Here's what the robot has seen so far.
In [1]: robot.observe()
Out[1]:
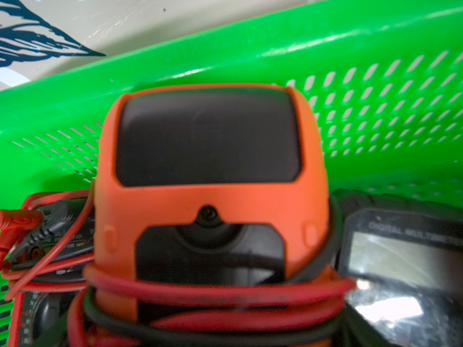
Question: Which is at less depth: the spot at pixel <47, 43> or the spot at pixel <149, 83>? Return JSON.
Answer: {"estimate": "spot at pixel <149, 83>"}

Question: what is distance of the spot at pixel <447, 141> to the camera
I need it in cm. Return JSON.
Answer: {"estimate_cm": 13.2}

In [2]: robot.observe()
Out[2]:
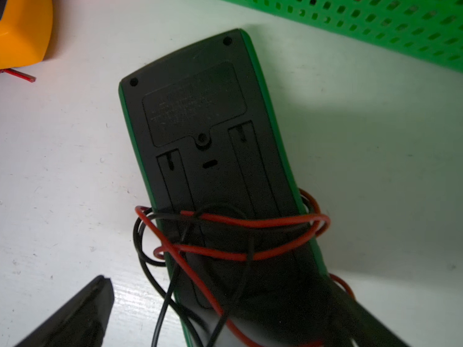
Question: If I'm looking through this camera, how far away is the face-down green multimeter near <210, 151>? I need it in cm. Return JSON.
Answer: {"estimate_cm": 11.7}

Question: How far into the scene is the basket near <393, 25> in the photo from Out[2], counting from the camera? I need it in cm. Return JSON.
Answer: {"estimate_cm": 12.2}

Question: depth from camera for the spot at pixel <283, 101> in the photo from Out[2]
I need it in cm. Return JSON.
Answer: {"estimate_cm": 14.3}

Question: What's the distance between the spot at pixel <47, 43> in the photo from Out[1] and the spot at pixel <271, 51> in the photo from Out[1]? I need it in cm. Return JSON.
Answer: {"estimate_cm": 17.8}

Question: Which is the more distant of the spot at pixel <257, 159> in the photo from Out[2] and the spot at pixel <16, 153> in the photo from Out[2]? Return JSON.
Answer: {"estimate": "spot at pixel <16, 153> in the photo from Out[2]"}

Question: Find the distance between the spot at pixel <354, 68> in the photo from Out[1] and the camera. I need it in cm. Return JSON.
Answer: {"estimate_cm": 8.8}

